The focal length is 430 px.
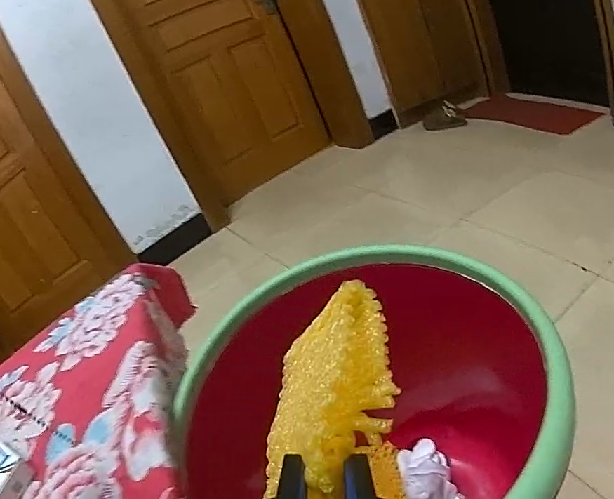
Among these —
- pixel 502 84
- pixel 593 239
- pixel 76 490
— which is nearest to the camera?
pixel 76 490

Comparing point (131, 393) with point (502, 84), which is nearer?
point (131, 393)

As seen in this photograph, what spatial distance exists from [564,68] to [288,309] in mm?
2497

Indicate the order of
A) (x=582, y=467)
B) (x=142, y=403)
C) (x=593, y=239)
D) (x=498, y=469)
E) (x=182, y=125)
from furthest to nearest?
(x=182, y=125) > (x=593, y=239) > (x=582, y=467) > (x=498, y=469) > (x=142, y=403)

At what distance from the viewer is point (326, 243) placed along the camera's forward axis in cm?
152.0

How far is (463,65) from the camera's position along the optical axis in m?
2.37

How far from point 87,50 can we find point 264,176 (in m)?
1.16

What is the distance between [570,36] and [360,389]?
2.55 meters

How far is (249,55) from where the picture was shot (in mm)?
2094

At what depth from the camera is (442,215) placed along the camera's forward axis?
1403mm

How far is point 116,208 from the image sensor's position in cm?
174.5

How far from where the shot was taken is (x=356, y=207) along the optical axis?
167.6cm

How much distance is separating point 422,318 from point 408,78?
2.24 m

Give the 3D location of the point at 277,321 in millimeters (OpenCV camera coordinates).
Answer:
(-22, 53, 320)

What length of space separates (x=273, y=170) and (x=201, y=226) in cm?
56.9

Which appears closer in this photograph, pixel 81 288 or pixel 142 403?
pixel 142 403

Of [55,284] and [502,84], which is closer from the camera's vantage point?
[55,284]

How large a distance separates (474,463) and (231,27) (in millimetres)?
2207

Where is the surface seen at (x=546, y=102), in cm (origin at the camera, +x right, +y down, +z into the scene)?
(132.9, -92.9, 212.1)

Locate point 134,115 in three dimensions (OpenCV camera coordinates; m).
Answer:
(-0.715, -0.602, 1.672)

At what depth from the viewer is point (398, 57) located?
2.17 meters

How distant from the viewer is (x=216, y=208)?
1.98 metres

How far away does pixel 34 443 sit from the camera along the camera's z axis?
0.27 metres
